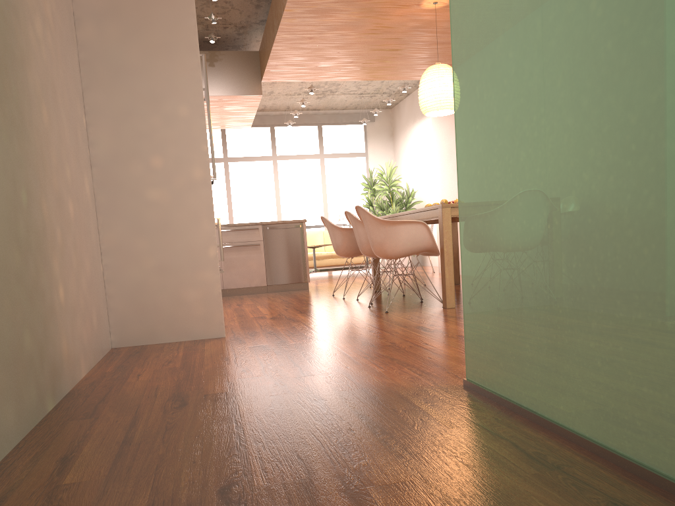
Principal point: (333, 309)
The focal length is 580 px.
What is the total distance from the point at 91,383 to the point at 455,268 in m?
4.77

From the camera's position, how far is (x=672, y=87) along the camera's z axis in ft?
3.72

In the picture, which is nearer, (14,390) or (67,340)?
(14,390)

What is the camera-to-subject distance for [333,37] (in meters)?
6.33

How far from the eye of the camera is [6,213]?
1.97 m

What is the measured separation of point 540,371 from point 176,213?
2.72 meters

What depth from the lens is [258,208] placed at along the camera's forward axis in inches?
485

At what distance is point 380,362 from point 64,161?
6.07 ft

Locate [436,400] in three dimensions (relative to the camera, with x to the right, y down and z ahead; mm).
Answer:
(359, 318, 2036)

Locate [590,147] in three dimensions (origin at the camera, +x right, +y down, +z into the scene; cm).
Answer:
(61, -38, 138)

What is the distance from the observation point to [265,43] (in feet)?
23.0

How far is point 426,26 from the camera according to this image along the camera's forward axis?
20.3 feet

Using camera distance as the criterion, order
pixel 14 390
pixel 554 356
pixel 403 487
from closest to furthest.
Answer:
pixel 403 487
pixel 554 356
pixel 14 390

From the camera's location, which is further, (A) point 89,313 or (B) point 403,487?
(A) point 89,313

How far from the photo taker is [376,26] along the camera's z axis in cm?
608

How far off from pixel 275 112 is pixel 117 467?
1158 cm

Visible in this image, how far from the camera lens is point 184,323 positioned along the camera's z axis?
381 centimetres

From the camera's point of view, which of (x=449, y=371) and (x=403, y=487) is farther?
(x=449, y=371)

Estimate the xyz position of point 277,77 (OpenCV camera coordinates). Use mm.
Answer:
(-729, -3063, 7676)

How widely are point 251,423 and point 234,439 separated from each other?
15 centimetres

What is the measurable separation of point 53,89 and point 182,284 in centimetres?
138

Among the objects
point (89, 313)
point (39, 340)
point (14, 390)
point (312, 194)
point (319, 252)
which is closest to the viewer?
point (14, 390)

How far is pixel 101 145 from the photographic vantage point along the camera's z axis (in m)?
3.60
